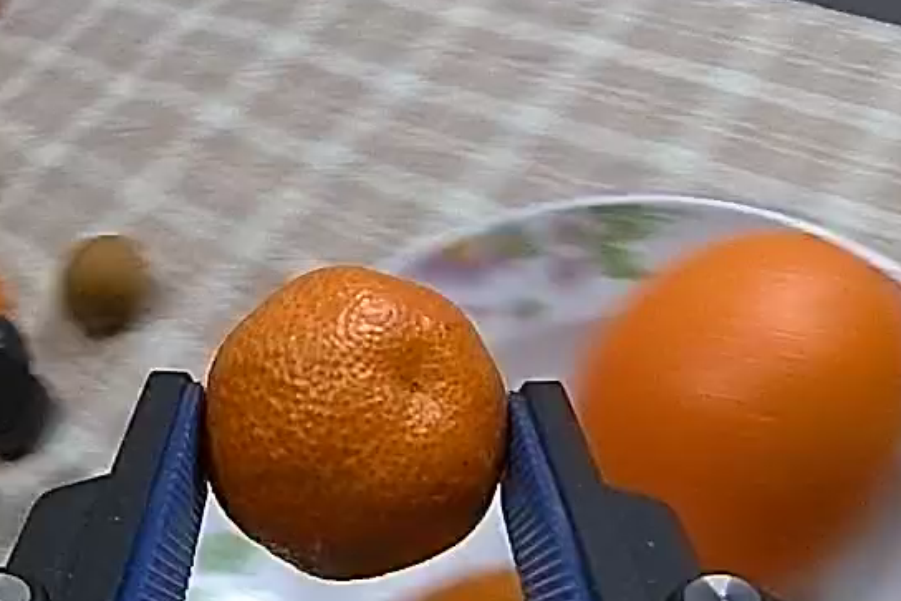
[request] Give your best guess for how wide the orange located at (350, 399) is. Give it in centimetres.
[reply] 3.5 centimetres
